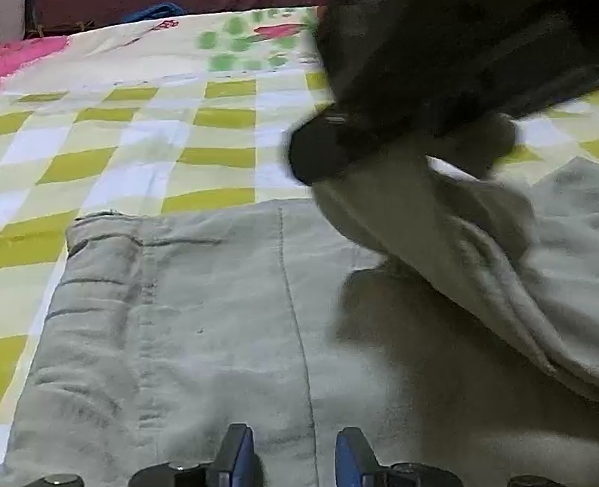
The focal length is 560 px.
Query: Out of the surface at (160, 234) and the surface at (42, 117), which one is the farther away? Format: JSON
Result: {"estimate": "surface at (42, 117)"}
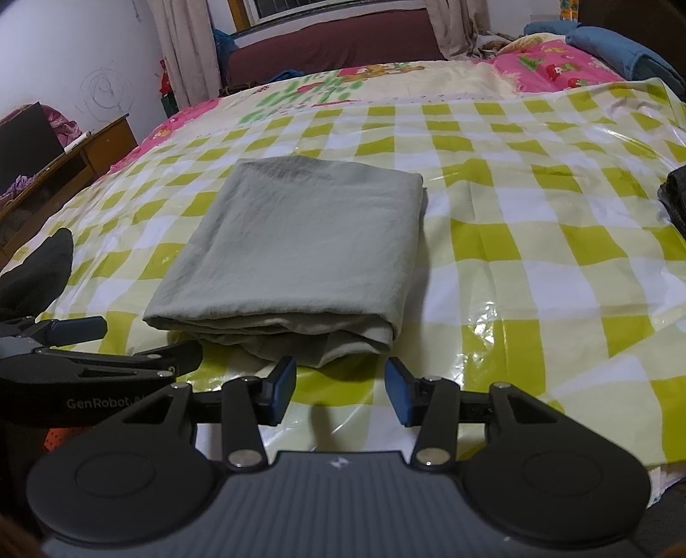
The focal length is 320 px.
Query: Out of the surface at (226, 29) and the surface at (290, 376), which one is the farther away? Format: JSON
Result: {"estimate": "surface at (226, 29)"}
